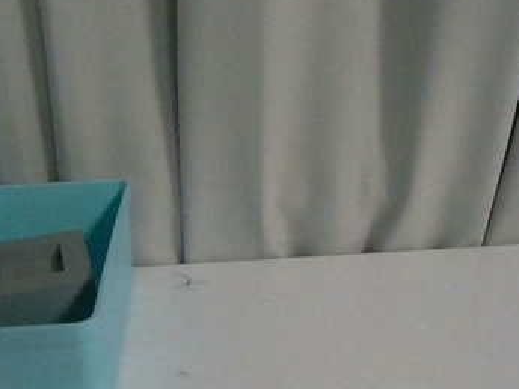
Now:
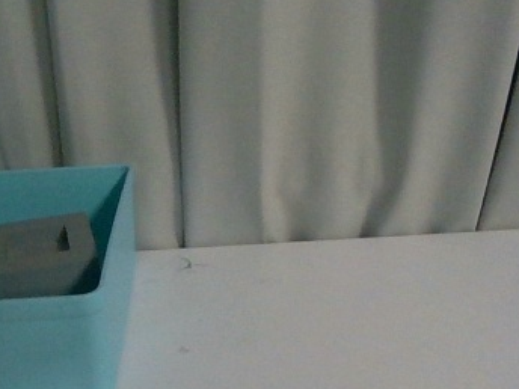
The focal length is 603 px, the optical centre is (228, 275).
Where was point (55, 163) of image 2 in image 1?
[50, 177]
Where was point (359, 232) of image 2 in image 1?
[363, 248]
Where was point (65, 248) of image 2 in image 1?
[59, 268]
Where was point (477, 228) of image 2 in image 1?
[484, 243]
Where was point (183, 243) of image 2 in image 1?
[182, 259]
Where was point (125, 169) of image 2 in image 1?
[123, 184]
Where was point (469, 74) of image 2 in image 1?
[477, 86]
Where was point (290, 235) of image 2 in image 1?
[292, 251]
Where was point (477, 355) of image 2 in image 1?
[487, 378]
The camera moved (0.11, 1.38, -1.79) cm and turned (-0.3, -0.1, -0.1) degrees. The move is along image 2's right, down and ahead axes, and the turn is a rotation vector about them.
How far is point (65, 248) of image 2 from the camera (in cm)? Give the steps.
Match in image 1: (59, 268)
Lens distortion: small
With the camera's turn undone = (59, 268) rotated by (0.3, 0.1, 0.1) degrees = (60, 265)
Parallax in y = 265 - 248 = 17 px
Pixels from centre = 265 - 275 = -10 px
Depth = (focal length * move down - pixels from centre * move ahead) / parallax = (603 * 1.38 - (-10) * (-1.79)) / 17 = (832.14 - 17.9) / 17 = 814.24 / 17 = 47.9 cm
